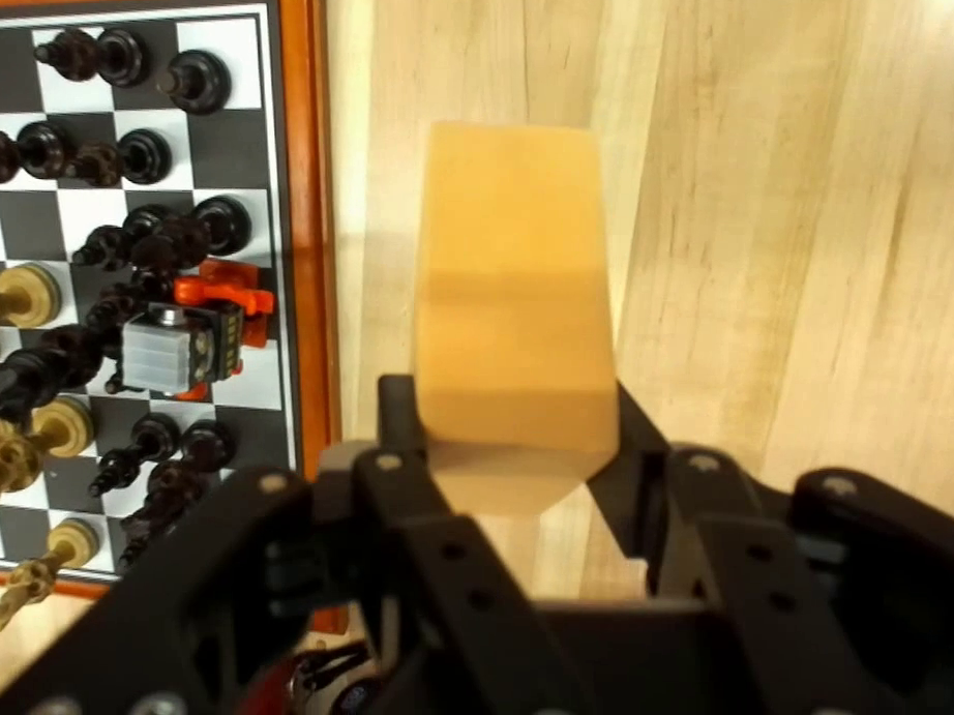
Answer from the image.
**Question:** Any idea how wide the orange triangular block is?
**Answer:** Approx. 39 millimetres

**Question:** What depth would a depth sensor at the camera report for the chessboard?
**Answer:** Approx. 388 millimetres

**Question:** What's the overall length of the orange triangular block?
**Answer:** Approx. 87 millimetres

